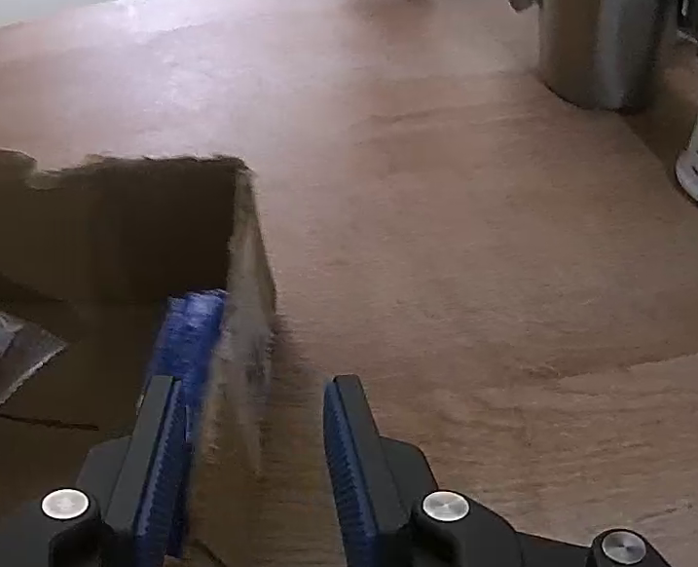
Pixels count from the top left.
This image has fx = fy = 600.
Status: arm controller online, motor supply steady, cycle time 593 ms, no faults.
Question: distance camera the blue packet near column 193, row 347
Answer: Roughly 14.8 cm.

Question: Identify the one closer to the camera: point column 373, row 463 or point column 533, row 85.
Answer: Point column 373, row 463.

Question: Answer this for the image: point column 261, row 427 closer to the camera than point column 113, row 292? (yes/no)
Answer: Yes.

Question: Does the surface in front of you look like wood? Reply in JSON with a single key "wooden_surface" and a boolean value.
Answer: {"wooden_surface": true}

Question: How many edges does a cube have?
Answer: A cube has 12 edges.

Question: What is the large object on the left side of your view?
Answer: It is an open cardboard box with rough, torn edges.

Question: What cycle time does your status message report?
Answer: 593 ms

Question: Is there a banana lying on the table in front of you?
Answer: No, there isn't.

